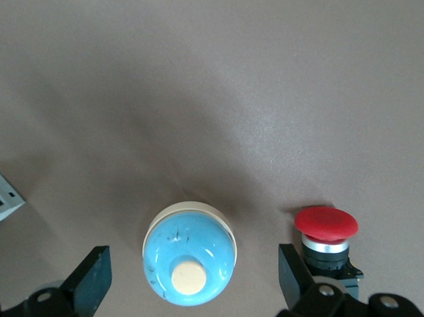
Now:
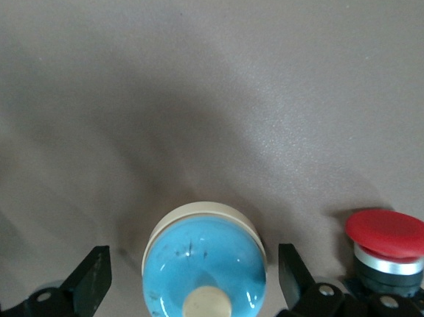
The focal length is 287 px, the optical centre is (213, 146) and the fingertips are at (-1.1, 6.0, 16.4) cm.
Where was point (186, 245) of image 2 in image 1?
[174, 233]
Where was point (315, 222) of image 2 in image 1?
[274, 217]
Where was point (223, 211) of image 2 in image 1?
[203, 208]
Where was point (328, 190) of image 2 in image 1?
[284, 192]
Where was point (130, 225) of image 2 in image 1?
[135, 218]
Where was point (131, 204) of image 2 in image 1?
[135, 203]
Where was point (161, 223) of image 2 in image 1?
[157, 218]
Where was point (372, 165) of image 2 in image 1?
[316, 171]
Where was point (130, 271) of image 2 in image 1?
[134, 255]
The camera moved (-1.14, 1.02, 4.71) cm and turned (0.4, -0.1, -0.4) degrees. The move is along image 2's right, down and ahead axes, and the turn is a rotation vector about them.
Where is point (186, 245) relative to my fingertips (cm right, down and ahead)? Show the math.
In image 1: (174, 233)
Lens distortion: small, but the shift is too small to rely on once the turn is undone
Estimated depth: about 12.3 cm
Right of the camera = (x - centre x) * depth / focal length = (186 - 213) * 12.3 / 287 = -1.2 cm
Down from the camera = (y - centre y) * depth / focal length = (245 - 146) * 12.3 / 287 = 4.2 cm
Offset = (right, down, depth) - fingertips = (-1.2, 4.2, 12.3) - (-1.1, 6.0, 16.4) = (-0.1, -1.8, -4.1) cm
If I closed now, would that point be between the fingertips? no
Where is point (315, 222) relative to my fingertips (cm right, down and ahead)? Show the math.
In image 1: (274, 217)
Lens distortion: small
With the camera's turn undone = (274, 217) rotated by (-0.4, 0.1, 0.4) degrees = (274, 220)
Shift in x = 274 - 315 = -41 px
Pixels from centre = 274 - 213 = 61 px
Depth = (focal length * move right - pixels from centre * move ahead) / shift = (287 * (-1.14) - 61 * 4.71) / (-41) = (-327.18 - 287.31) / (-41) = -614.49 / (-41) = 15.0 cm
Right of the camera = (x - centre x) * depth / focal length = (315 - 213) * 15.0 / 287 = 5.3 cm
Down from the camera = (y - centre y) * depth / focal length = (222 - 146) * 15.0 / 287 = 4.0 cm
Offset = (right, down, depth) - fingertips = (5.3, 4.0, 15.0) - (-1.1, 6.0, 16.4) = (6.4, -2.0, -1.4) cm
If I closed now, would that point be between the fingertips? no
